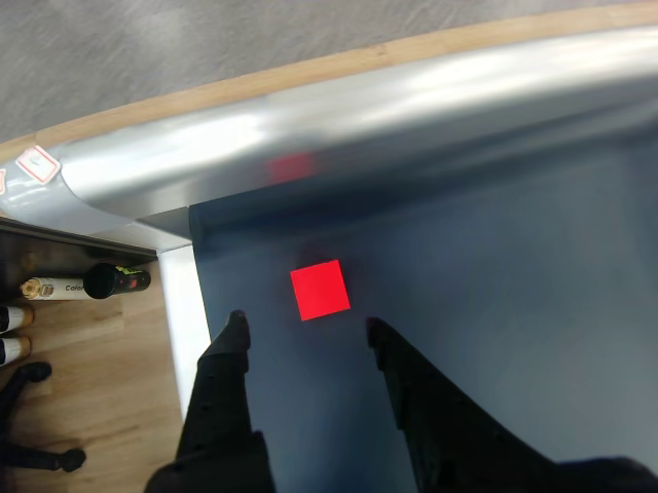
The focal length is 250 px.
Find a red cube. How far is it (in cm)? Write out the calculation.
Pixel: (319, 290)
Endpoints: (313, 264), (327, 315)
Span in the image = sqrt((327 - 313)^2 + (315 - 264)^2) = 53 px
True span: about 3.1 cm
Depth = focal length * true span / span in the image = 250 * 3.1 / 53 = 14.6 cm
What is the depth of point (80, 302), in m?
0.925
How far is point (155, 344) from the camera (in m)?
0.892
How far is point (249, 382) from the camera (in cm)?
17.2
